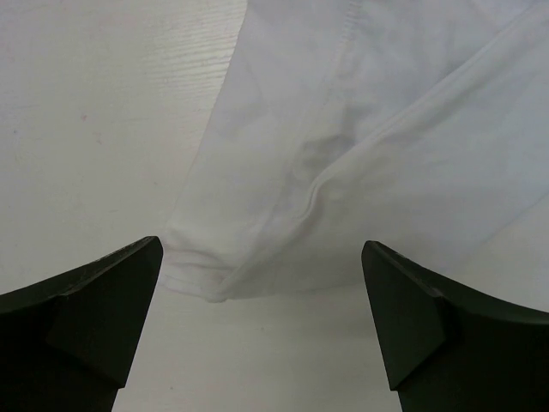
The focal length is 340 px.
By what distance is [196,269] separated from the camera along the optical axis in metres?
0.284

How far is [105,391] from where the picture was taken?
0.104 m

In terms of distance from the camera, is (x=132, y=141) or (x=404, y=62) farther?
(x=132, y=141)

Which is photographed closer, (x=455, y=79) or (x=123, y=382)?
(x=123, y=382)

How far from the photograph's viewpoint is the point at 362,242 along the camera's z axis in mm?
257

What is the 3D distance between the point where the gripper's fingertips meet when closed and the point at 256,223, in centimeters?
11.9

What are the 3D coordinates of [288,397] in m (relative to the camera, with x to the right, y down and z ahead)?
(0.014, 0.169, 0.300)

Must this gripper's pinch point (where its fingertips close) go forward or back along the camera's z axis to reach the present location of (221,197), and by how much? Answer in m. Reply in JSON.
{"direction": "forward", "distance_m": 0.118}

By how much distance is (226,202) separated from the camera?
10.53 inches

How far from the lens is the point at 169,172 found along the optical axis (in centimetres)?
27.0

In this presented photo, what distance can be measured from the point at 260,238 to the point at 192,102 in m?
0.117

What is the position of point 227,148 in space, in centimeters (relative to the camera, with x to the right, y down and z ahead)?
(-3.5, -4.8, 25.8)

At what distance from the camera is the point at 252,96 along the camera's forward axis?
9.72 inches

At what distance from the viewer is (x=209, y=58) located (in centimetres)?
24.8

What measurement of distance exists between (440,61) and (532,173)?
0.102 m

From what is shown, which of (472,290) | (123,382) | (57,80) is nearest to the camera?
(472,290)

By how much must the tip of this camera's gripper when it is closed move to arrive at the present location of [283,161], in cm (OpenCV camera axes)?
(1.4, -5.3, 10.4)

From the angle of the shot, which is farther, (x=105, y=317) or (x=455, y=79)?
(x=455, y=79)

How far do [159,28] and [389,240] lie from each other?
9.23 inches

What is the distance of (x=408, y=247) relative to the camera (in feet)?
0.830

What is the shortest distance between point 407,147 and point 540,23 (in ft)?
0.355

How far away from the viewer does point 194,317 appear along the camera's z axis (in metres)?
0.295

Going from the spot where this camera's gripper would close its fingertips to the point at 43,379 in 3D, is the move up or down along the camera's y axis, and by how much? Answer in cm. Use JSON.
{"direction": "down", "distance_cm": 2.2}

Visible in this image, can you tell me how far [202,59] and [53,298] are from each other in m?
0.214

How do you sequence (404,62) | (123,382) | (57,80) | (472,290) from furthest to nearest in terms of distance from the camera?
(57,80) → (404,62) → (123,382) → (472,290)

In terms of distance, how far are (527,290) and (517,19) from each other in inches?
7.48

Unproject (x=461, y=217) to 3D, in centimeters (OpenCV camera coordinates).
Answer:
(13.9, 0.5, 24.5)
